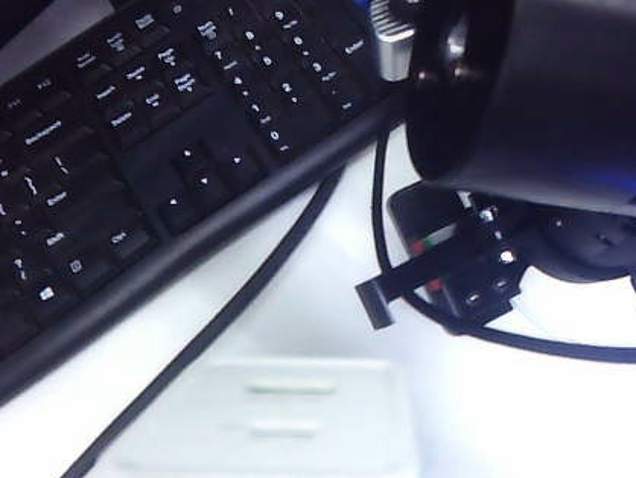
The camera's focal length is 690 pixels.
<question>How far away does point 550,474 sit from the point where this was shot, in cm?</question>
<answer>around 31.3 centimeters</answer>
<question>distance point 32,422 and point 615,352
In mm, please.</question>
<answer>around 291 millimeters</answer>
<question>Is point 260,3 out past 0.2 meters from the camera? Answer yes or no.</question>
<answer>yes</answer>
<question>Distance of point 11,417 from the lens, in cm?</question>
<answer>around 36.2 centimeters</answer>
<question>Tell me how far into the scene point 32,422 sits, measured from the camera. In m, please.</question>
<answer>around 0.359 meters</answer>
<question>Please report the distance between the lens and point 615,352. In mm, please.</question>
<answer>around 324 millimeters</answer>
